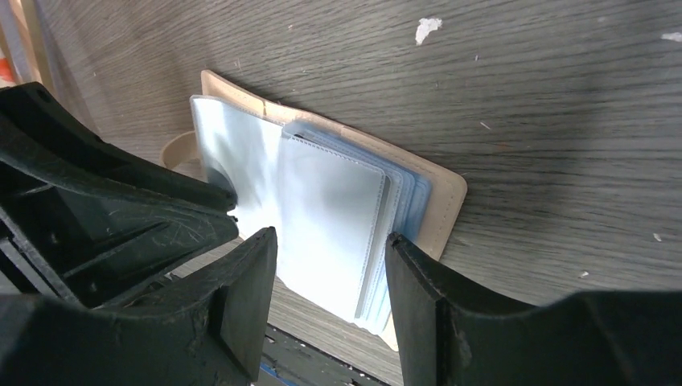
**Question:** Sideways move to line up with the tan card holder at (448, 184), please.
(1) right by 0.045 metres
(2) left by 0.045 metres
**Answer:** 1

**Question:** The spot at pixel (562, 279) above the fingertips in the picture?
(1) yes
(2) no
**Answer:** 2

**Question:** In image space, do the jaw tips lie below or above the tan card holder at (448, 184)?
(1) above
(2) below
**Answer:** 2

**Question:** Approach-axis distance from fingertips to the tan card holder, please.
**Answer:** 0.005 metres.

